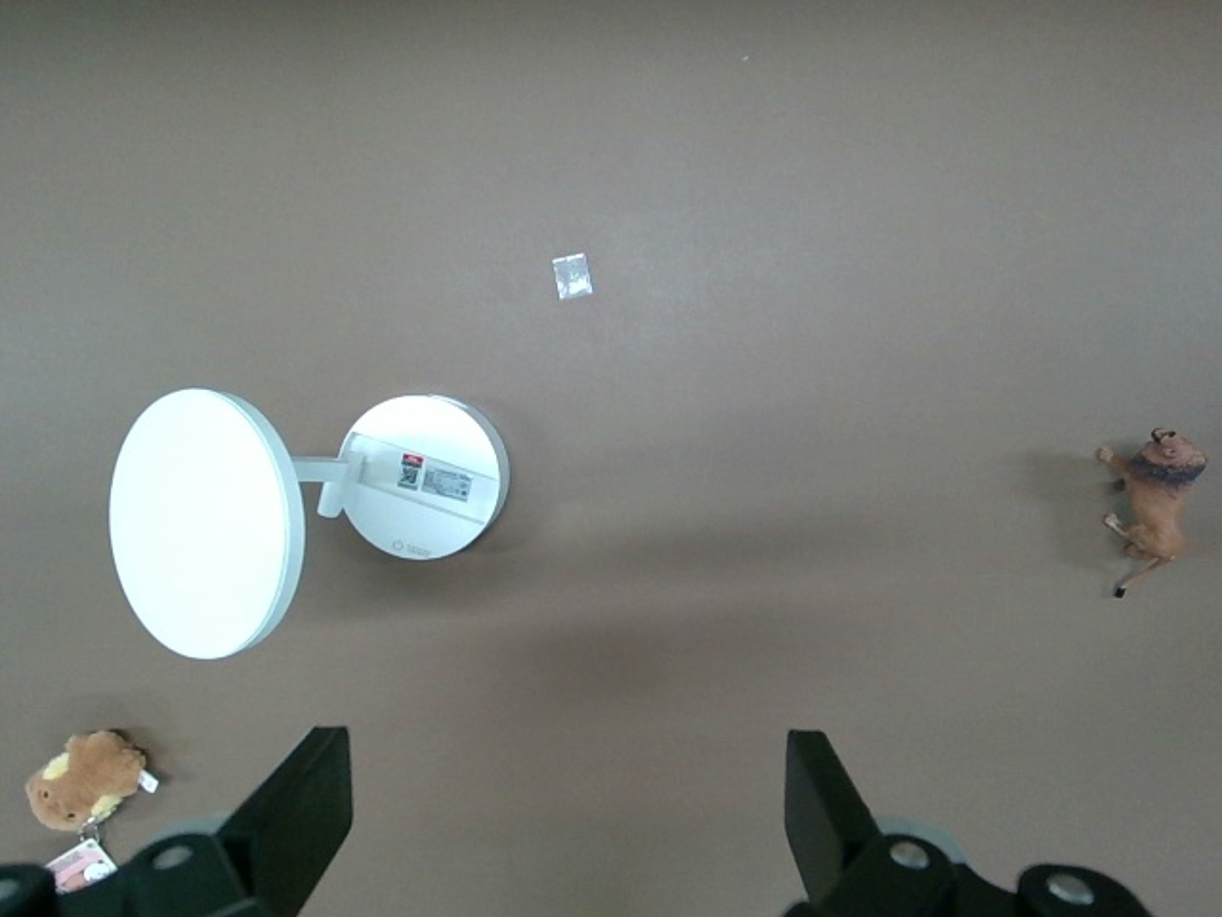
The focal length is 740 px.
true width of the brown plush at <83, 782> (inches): 2.3
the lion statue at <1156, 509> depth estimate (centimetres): 49.6
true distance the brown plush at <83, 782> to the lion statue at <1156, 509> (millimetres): 807
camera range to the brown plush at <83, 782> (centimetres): 56.4
